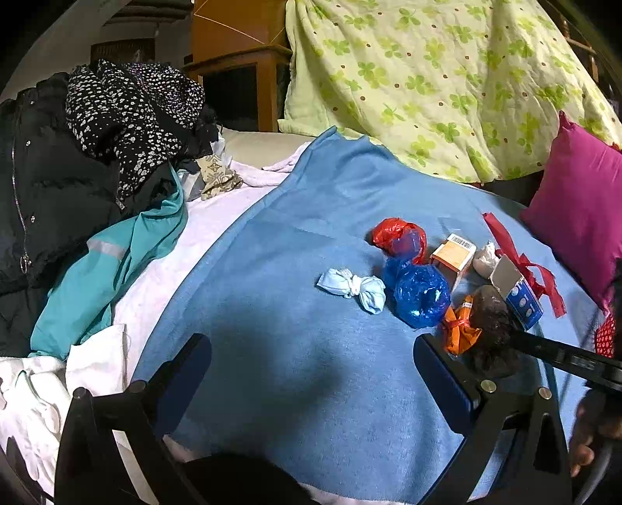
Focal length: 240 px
Operator: Report the depth value at the point at x=234, y=447. Use mm. Roughly is fine. Return JSON.
Robot: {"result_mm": 163}
Operator: Estimate how far from the lens the point at x=219, y=174 is. Use mm. Roughly is fine. Return JSON.
Robot: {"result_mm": 556}
Operator: The point at x=167, y=282: more than 650 millimetres from the lens or not? Return JSON.
Robot: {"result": false}
Operator: How far would I have to move to get from the point at x=219, y=174 to the point at x=311, y=266 in a straight line? Use mm. Roughly is fine. Return JSON.
Robot: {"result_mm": 409}
Operator: how far away is the point at x=429, y=108 from the camera in this shot
Use mm. Roughly is fine. Return JSON.
Robot: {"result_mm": 716}
Operator: Say which is more distant from the camera: the point at x=311, y=266 or the point at x=476, y=434. Return JSON.
Robot: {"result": "point at x=311, y=266"}
Operator: How far off is the point at x=429, y=108 from the point at x=234, y=447? Use mm. Roughly is fine. Return JSON.
Robot: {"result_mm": 1114}
Operator: What's the camera's distance to the point at x=490, y=246? Use mm. Roughly is fine. Return JSON.
Robot: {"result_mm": 289}
